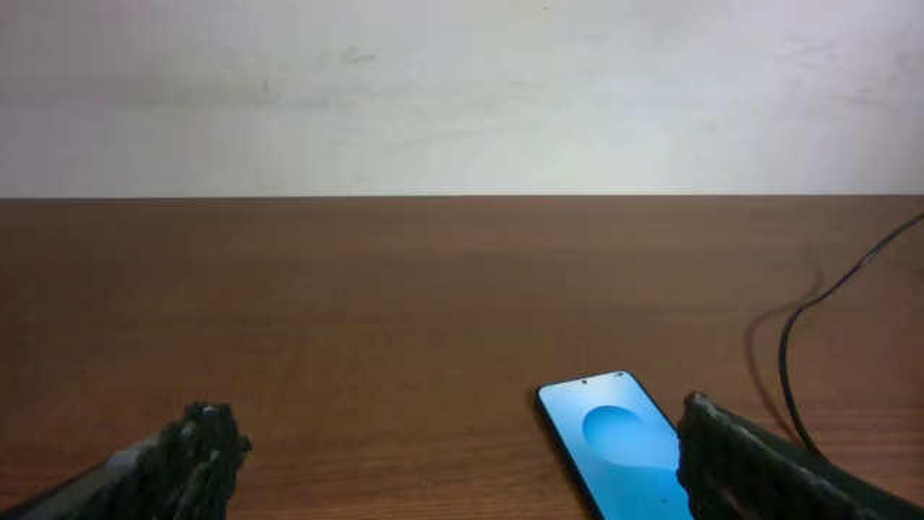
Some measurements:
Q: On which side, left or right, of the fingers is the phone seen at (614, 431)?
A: Should be right.
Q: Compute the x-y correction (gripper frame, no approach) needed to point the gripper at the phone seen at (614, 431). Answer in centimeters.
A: It's 9.7 cm right and 15.6 cm down.
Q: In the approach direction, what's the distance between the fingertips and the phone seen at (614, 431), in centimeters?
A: Approx. 14.9 cm.
